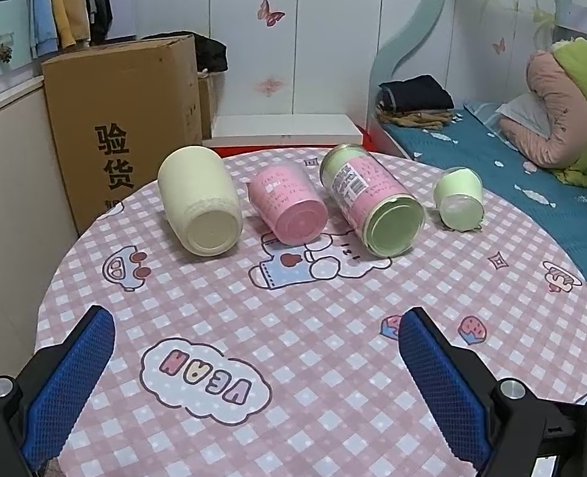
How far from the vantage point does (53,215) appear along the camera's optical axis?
1039 millimetres

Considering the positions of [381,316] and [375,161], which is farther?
[375,161]

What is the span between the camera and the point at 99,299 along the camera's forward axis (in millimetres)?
299

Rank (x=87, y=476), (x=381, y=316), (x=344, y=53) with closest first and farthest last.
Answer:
(x=87, y=476)
(x=381, y=316)
(x=344, y=53)

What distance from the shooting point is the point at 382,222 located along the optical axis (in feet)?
1.108

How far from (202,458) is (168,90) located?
98.4 cm

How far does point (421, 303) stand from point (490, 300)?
7.2cm

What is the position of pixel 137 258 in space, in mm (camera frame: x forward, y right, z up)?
(351, -155, -22)

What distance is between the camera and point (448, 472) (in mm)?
187

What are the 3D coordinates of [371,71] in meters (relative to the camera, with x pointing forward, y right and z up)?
(1.663, 0.393, 0.799)

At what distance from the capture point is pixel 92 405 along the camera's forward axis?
0.699ft

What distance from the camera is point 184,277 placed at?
13.09 inches

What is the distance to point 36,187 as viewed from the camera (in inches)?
36.61

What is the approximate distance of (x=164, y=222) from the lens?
40.4 cm

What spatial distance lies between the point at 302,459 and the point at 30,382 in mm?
180

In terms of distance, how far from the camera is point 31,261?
2.984ft

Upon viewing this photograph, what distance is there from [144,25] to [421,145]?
132.5 cm

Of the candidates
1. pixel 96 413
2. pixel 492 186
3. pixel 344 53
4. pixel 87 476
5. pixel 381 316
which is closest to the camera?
pixel 87 476

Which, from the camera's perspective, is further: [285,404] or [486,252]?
[486,252]

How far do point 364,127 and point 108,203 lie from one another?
1275 mm

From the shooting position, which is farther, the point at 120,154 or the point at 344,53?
the point at 344,53

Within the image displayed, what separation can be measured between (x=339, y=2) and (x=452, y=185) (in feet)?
4.802

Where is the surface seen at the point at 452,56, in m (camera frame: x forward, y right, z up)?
(1.624, 0.838, 0.898)
